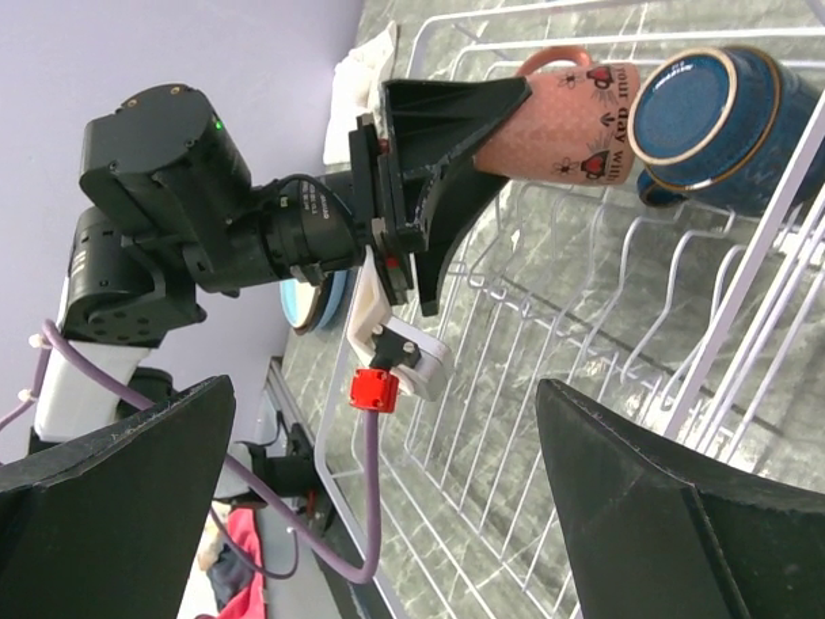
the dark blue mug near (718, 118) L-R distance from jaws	13.4 cm right
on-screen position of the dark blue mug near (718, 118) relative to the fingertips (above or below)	above
